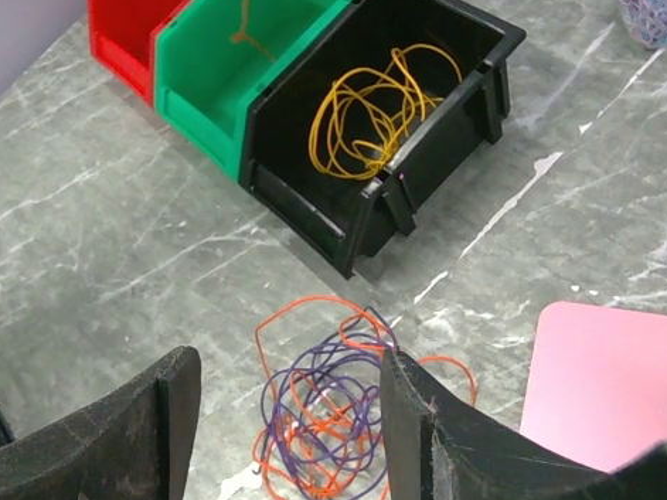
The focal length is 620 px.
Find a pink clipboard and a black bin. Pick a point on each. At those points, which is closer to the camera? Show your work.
Pink clipboard: pixel (645, 380), depth: about 34.5 cm
Black bin: pixel (466, 122), depth: about 39.7 cm
Comparison: 34.5 < 39.7
Answer: pink clipboard
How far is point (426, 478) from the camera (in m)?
0.088
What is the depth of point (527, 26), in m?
0.463
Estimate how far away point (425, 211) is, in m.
0.434
